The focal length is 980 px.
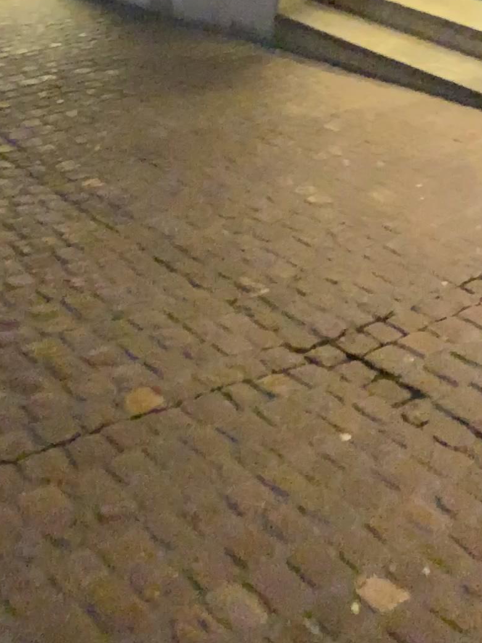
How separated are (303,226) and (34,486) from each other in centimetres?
155

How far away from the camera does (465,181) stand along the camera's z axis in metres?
3.59

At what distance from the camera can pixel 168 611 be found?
1674 millimetres

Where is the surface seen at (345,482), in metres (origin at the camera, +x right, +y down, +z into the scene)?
(0.21, 0.33, 2.07)

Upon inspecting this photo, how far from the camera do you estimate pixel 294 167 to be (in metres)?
3.68

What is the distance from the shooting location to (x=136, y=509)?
1910 mm

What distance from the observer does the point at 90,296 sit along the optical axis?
2.74m

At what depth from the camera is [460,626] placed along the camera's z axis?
68.2 inches

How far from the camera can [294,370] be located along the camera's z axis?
2.45m

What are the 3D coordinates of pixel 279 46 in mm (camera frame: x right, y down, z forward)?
(199, -1391, 4934)

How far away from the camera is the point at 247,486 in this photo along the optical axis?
201cm

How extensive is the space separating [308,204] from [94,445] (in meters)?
1.55

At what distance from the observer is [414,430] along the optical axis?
89.5 inches

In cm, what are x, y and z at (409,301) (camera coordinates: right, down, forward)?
(48, -6, 281)
